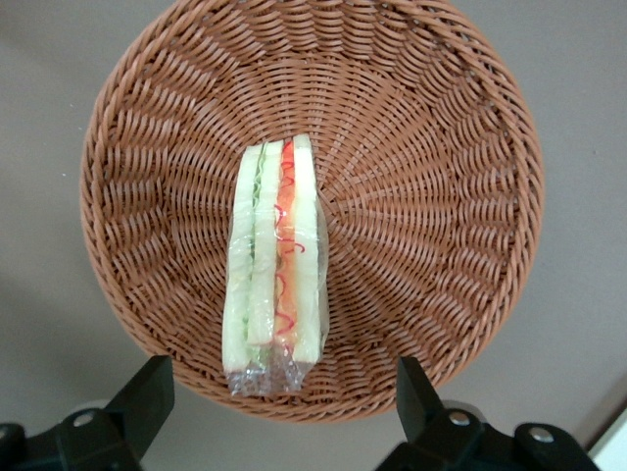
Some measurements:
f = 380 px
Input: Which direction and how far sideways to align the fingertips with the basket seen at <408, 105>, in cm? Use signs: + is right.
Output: 8
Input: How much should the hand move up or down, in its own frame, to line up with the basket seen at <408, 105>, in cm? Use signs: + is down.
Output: -13
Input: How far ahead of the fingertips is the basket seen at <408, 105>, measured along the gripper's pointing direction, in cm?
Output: 12
